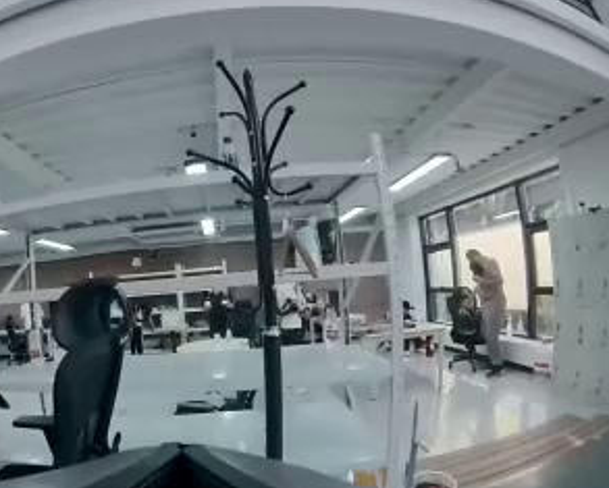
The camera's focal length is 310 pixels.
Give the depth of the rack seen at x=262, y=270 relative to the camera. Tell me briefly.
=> About 2.8 ft from the camera.
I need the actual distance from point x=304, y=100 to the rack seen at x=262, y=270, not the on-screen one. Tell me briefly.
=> Just about 7.2 ft.
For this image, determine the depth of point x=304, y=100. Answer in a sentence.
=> That's 8.7 ft.
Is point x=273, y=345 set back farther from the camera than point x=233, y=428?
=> No.
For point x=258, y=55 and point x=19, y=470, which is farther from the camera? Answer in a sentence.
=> My answer is point x=258, y=55.
